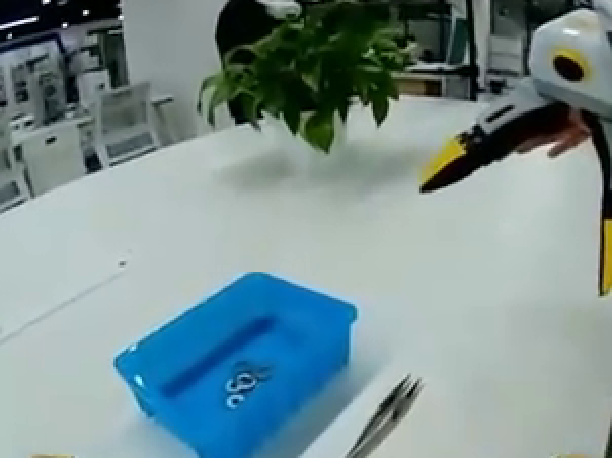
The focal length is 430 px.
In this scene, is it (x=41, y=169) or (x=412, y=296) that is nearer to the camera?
(x=412, y=296)

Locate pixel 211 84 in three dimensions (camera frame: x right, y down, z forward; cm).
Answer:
(-18.2, -28.4, 79.0)

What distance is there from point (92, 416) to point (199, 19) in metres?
3.28

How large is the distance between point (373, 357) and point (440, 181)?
0.16 m

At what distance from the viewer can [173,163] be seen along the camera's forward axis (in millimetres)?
1052

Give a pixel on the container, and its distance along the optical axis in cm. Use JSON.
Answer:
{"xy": [185, 382], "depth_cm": 33.5}

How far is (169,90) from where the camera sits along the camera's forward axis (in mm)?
3234

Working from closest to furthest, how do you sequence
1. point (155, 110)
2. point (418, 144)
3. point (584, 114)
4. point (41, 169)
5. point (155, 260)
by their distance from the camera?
point (584, 114)
point (155, 260)
point (418, 144)
point (41, 169)
point (155, 110)

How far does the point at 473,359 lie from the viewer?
33.7 centimetres

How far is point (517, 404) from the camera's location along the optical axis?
0.28 m

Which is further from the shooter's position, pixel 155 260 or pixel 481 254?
pixel 155 260

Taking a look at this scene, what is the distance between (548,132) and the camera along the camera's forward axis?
0.29 meters

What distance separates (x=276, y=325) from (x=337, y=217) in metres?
0.27

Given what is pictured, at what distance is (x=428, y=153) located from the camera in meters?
0.95

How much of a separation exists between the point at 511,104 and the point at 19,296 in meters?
0.61

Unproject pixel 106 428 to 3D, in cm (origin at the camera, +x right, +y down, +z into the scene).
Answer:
(-16.2, 15.6, 29.0)

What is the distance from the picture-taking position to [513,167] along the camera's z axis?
83.8cm

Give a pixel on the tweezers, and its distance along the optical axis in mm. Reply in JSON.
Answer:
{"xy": [375, 426], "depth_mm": 284}

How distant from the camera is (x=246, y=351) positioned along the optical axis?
14.57 inches
